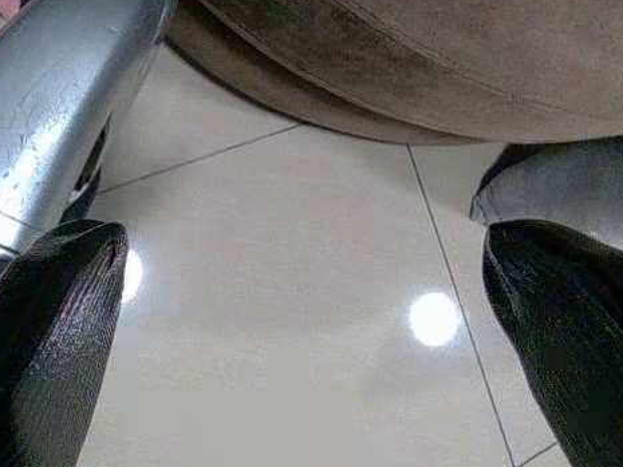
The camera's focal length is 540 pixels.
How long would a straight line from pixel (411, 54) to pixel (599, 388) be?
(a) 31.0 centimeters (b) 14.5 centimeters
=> a
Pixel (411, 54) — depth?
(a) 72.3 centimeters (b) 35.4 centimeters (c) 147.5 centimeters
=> b
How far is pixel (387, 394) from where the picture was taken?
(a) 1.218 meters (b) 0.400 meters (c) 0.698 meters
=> c
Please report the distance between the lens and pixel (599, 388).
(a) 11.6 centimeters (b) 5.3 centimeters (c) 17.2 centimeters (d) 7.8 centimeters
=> d
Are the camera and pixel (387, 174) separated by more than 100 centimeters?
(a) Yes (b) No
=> b
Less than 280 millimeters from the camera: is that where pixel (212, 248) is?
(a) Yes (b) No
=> b
